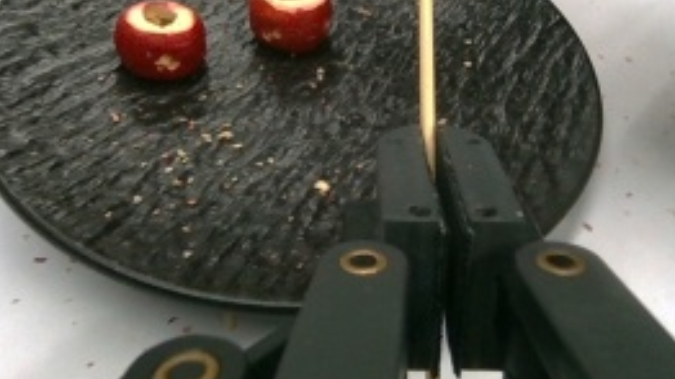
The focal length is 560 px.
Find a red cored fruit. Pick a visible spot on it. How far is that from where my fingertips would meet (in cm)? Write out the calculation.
Where the fingertips would meet: at (422, 174), depth ≈ 11.2 cm
Red cored fruit: at (161, 32), depth ≈ 17.8 cm
Forward = object depth - fingertip depth = 17.8 - 11.2 = 6.6 cm
Right of the fingertips ≈ -7.7 cm
Down from the fingertips ≈ -4.1 cm
Total distance = sqrt(forward^2 + right^2 + down^2) = sqrt(6.6^2 + (-7.7)^2 + (-4.1)^2) = 10.9 cm
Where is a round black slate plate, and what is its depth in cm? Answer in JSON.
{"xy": [161, 174], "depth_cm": 15.9}
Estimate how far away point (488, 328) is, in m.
0.077
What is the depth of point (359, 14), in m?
0.232
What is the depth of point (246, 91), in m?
0.192
